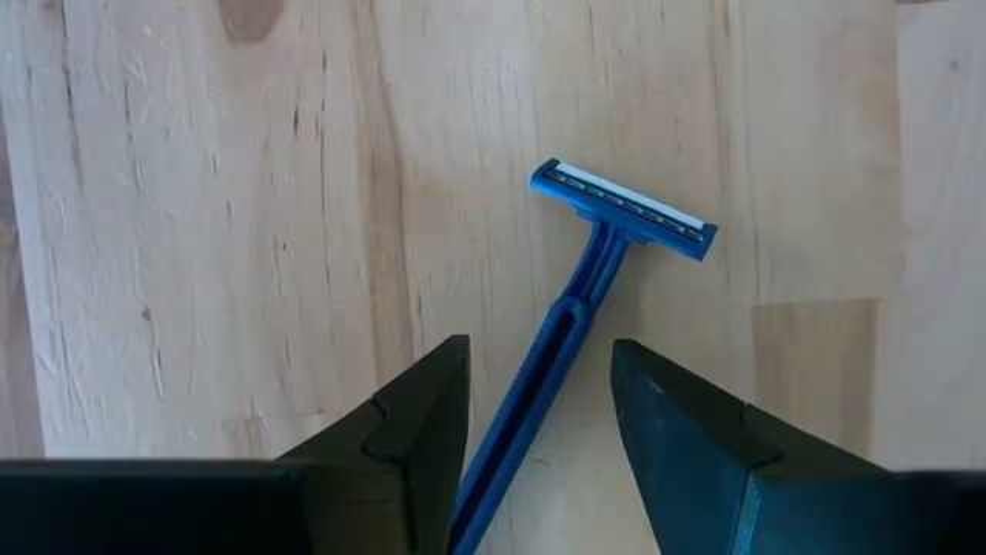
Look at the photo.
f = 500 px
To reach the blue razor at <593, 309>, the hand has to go right.
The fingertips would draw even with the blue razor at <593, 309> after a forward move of 1.2 centimeters.
